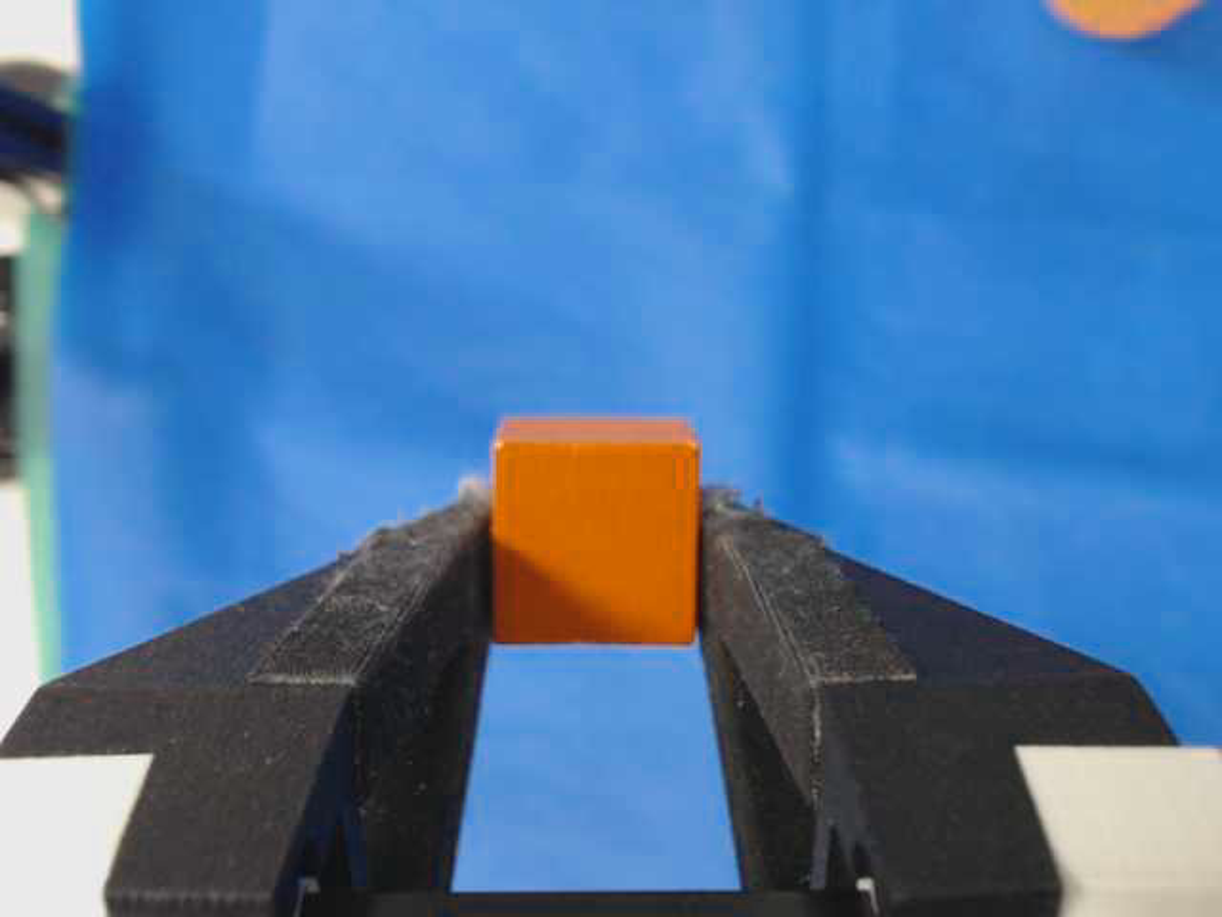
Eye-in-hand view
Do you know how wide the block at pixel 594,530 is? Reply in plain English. Probably around 2.5 cm.
